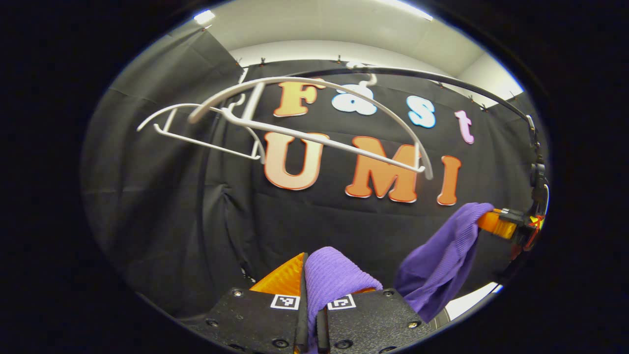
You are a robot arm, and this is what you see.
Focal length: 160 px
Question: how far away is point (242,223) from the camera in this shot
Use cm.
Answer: 77.3cm

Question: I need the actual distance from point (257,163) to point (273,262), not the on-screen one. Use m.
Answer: 0.619m

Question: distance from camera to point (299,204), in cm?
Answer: 71.9cm

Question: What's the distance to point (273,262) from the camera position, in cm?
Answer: 74.5cm

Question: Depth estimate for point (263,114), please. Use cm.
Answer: 75.5cm

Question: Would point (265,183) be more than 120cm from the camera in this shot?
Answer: No

